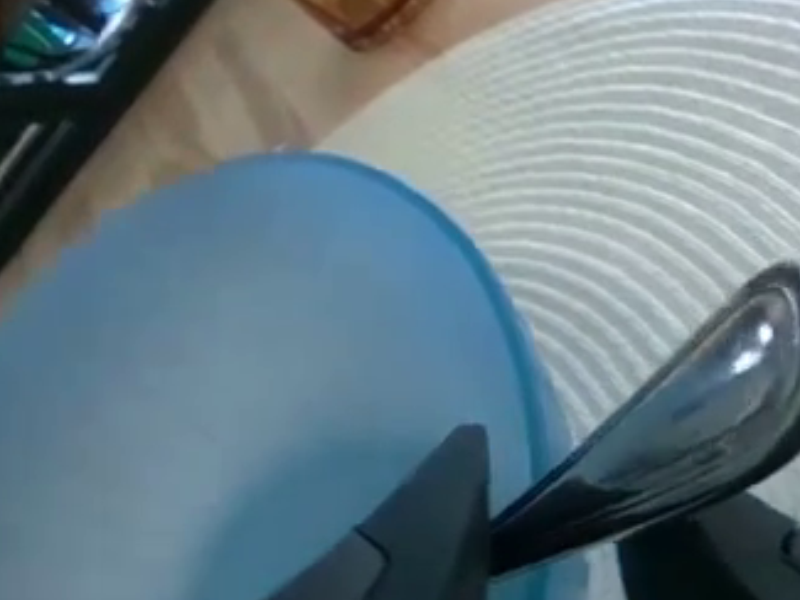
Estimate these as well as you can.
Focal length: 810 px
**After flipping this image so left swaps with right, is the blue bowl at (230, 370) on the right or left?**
right

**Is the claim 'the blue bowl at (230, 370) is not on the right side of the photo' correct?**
yes

